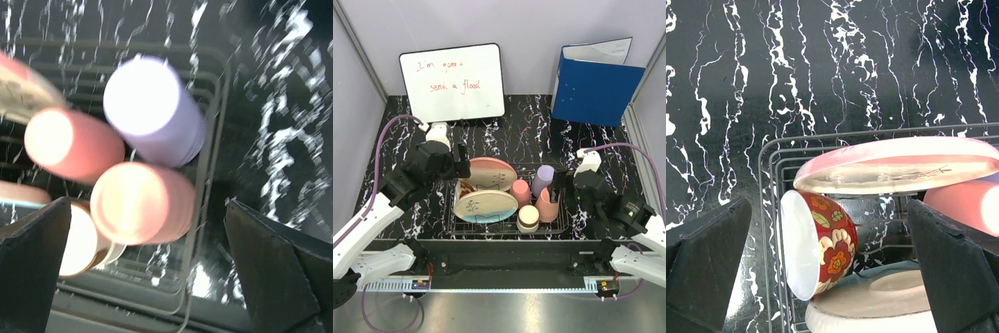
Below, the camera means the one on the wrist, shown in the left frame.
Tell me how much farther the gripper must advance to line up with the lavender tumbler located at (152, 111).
80 millimeters

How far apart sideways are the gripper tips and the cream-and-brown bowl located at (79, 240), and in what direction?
62 millimeters to the left

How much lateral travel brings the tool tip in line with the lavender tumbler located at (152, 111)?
5 millimeters to the right

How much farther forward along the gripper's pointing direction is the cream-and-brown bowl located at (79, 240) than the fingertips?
31 millimeters

